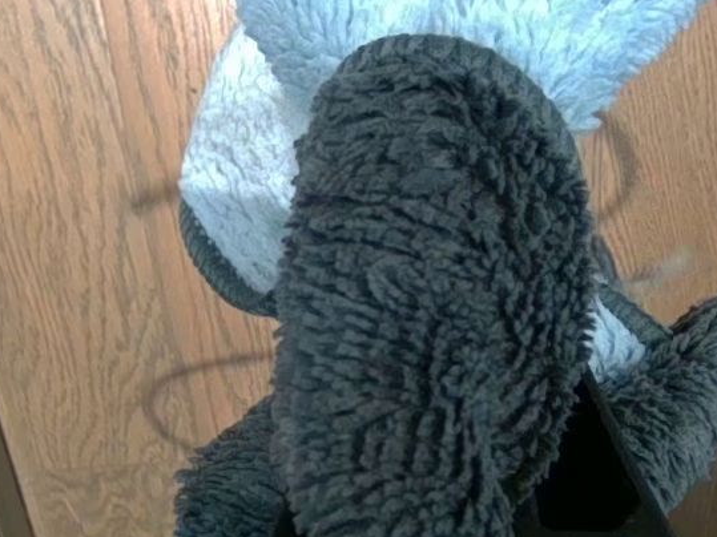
the spot at (150,19) z-depth: 454 mm
the spot at (681,200) observed depth: 480 mm
lens-to-spot at (3,471) distance: 544 mm
the spot at (252,332) distance to camera: 519 mm
